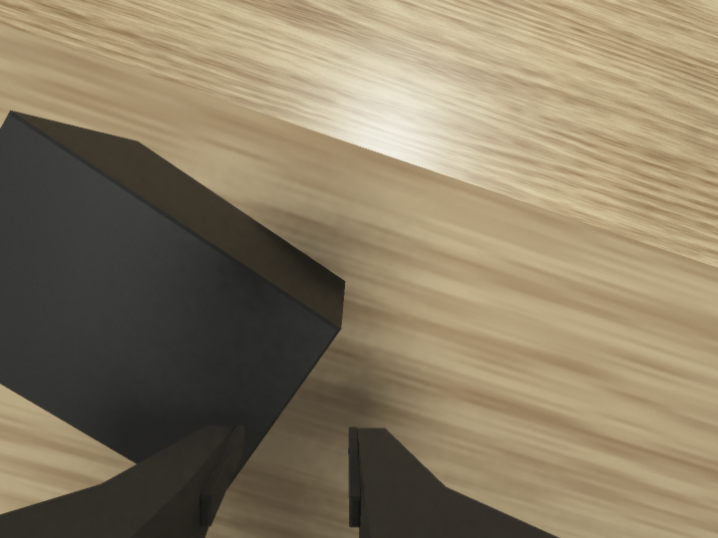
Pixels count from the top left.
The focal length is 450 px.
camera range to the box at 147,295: 113 millimeters
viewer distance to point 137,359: 115 millimeters
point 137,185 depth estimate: 116 millimeters
